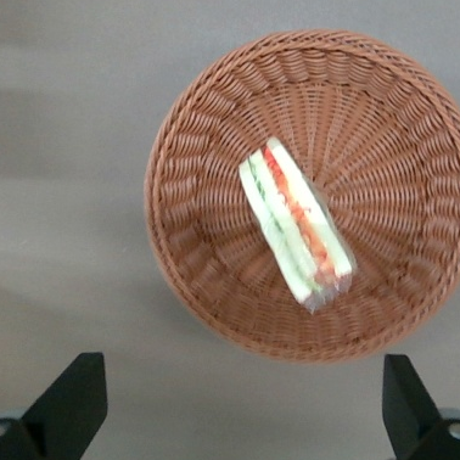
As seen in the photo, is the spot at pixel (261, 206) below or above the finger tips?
Above.
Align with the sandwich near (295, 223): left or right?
Right.
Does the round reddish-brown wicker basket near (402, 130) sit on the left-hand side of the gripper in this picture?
No.
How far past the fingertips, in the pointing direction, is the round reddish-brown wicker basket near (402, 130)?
Roughly 11.7 inches.
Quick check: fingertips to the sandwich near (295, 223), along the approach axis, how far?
Roughly 8.5 inches.
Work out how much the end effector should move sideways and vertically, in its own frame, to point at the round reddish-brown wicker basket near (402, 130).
4.9 inches to the right / 3.1 inches up.
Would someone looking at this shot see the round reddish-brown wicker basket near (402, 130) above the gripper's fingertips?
Yes.
